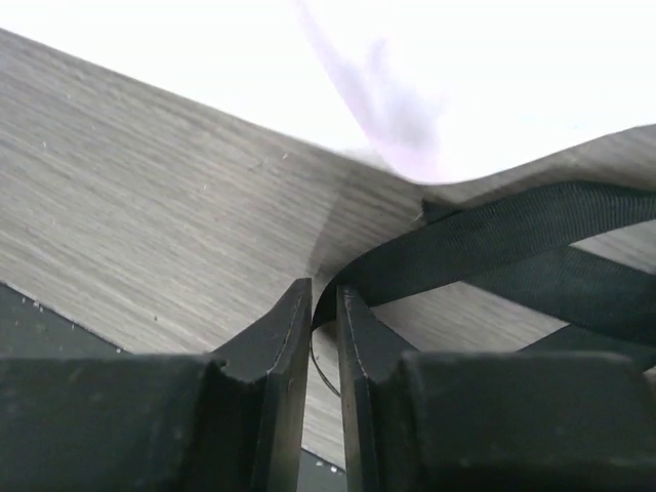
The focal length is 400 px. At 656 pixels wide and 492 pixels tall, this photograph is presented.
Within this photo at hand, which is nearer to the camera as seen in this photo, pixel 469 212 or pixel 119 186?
pixel 469 212

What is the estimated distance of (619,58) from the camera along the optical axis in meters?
0.107

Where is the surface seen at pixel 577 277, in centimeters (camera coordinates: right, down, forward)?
(8.1, 1.0, 12.9)

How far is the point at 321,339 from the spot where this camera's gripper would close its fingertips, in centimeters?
2.6

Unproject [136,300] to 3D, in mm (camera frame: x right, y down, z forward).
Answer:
(-88, 25, 182)

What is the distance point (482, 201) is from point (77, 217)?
0.540 feet

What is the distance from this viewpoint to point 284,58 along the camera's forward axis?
0.421 feet

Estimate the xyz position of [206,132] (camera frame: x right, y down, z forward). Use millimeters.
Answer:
(-44, -41, 144)

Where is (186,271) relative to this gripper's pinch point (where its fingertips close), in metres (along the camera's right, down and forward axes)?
(-0.058, -0.007, 0.019)

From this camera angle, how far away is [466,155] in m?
0.125

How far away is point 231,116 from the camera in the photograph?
0.140m

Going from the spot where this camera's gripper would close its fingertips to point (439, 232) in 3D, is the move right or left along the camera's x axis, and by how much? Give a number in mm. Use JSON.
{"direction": "right", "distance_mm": 40}

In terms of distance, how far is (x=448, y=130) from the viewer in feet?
0.407

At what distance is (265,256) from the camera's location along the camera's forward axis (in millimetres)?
157

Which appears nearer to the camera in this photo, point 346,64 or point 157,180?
point 346,64

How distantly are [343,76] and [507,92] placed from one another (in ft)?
0.162

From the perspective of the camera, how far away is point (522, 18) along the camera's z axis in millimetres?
109

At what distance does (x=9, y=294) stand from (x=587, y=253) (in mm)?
255

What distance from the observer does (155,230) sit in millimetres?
165

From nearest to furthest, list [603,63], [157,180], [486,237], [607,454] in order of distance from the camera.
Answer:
[607,454] → [603,63] → [486,237] → [157,180]

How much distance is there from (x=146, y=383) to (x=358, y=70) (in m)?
0.115

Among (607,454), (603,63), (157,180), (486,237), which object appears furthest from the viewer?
(157,180)

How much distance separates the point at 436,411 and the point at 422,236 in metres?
0.109

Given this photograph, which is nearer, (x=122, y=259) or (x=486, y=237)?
(x=486, y=237)

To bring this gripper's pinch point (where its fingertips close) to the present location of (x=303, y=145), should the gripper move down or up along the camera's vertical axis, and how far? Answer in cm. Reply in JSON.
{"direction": "up", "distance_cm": 5.2}

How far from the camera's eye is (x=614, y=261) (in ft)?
0.413

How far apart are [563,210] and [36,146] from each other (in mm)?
200
